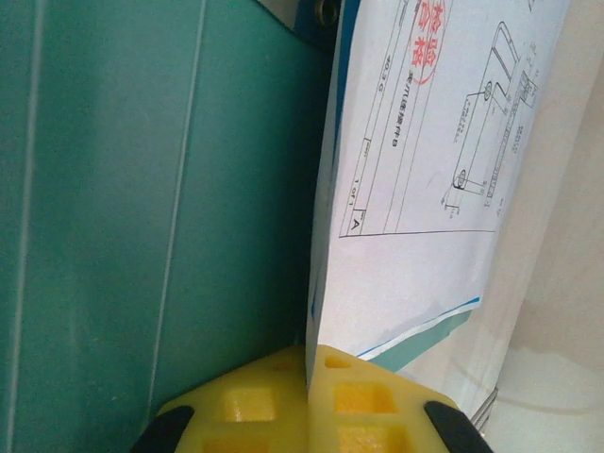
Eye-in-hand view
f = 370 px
Can you tell me which way the gripper should slide sideways to avoid the red stamp at pixel column 430, row 14?
A. right
B. left
Answer:
B. left
Would the fingertips stop short of being level with the red stamp at pixel column 430, row 14 if the gripper moved 10 centimeters the way it points?
A. Yes
B. No
Answer:
B. No
